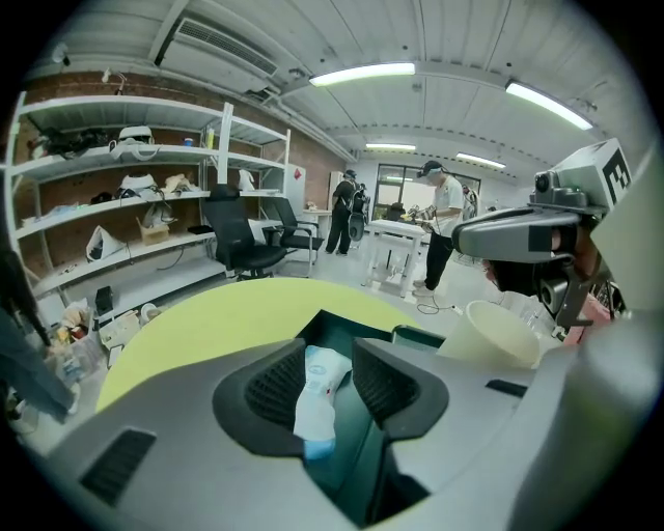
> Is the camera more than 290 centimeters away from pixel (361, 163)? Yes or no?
yes
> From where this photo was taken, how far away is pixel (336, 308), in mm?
385 millimeters
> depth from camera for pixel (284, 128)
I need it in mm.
2562 millimeters
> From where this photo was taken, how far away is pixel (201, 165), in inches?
59 inches
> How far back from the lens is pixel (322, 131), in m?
2.93 meters
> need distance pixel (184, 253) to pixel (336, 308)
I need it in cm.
232 centimeters
